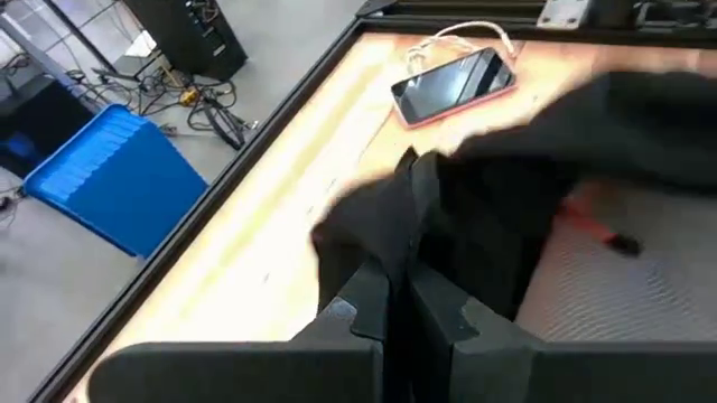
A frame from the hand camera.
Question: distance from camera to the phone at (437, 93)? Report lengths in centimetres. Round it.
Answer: 47

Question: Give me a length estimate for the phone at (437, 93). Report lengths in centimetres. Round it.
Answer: 15

